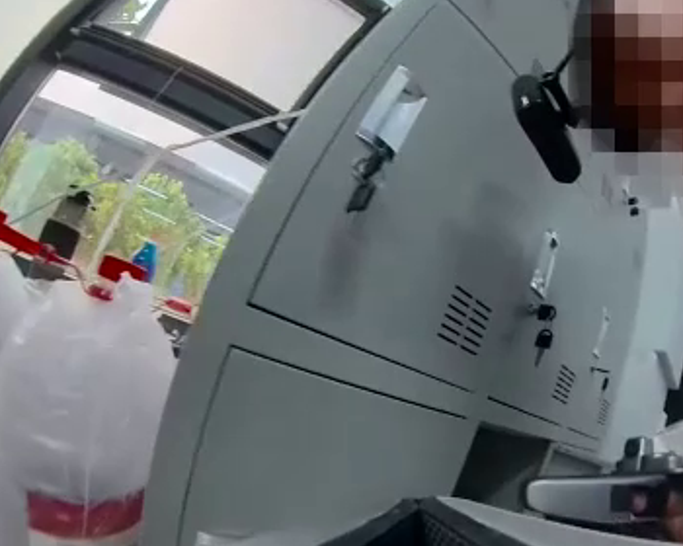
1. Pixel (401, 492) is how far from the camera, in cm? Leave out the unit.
24.4
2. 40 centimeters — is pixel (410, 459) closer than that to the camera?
yes
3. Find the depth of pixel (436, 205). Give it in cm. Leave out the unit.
28.6
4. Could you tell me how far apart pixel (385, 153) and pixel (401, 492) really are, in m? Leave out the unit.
0.334
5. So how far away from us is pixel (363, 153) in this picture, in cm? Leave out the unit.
25.7
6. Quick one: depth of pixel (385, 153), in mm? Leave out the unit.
265
